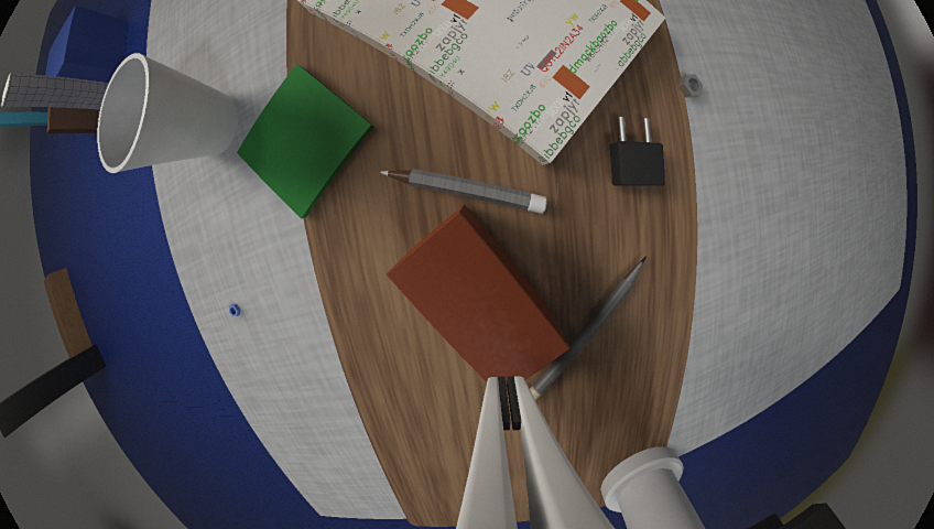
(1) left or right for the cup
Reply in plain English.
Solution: The lateral correction needed for the cup is to the left.
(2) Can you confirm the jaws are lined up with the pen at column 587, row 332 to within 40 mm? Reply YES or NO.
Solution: NO
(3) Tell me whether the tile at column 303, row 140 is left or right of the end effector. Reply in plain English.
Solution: To bring the tool in line with the tile at column 303, row 140, nudge it left.
